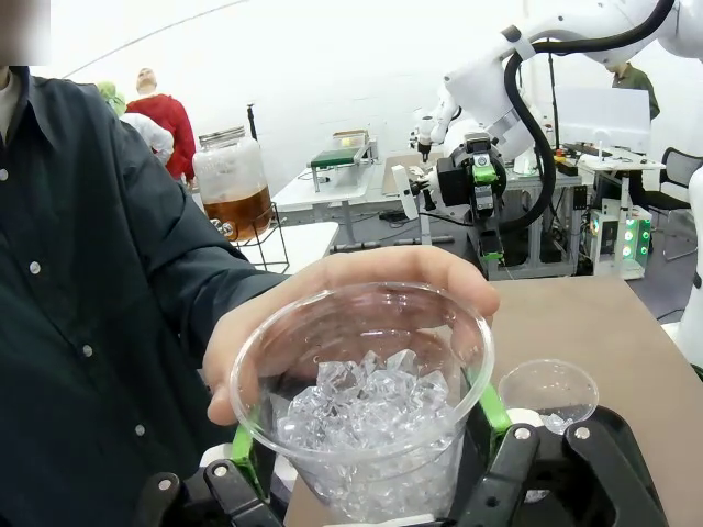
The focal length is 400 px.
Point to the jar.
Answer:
(233, 187)

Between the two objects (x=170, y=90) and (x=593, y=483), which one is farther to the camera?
(x=170, y=90)

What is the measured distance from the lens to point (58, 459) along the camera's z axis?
0.23m

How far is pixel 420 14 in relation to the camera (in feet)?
9.69

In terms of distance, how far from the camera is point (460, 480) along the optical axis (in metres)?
0.39

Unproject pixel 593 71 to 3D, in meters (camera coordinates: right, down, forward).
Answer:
(2.157, -1.780, 2.792)

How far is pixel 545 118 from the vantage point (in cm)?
279.7

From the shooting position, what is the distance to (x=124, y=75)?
3.38 meters

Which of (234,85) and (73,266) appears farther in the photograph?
(234,85)

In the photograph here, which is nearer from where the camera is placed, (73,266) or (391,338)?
(391,338)

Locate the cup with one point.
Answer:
[368,401]

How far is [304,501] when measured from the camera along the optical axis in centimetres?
39.8

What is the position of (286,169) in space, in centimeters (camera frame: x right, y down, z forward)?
(-64.5, -96.6, 370.2)

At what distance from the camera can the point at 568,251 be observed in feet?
7.22

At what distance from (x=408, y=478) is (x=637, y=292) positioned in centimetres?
267.0

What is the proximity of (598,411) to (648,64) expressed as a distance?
12.319 ft

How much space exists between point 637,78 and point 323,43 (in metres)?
2.59

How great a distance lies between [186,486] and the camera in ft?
0.32

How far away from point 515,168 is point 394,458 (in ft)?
7.32
